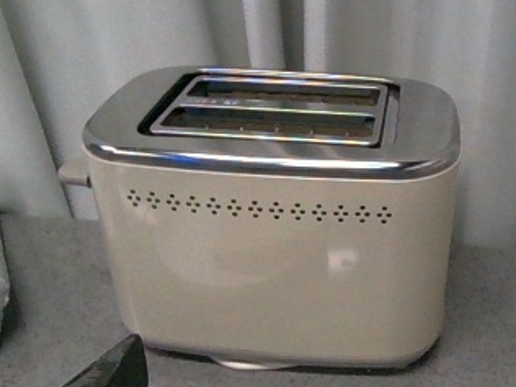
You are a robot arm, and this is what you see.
**how wide would u say the toaster is**
9.2 inches or so.

**please estimate depth for the toaster**
The depth is 15.8 inches.

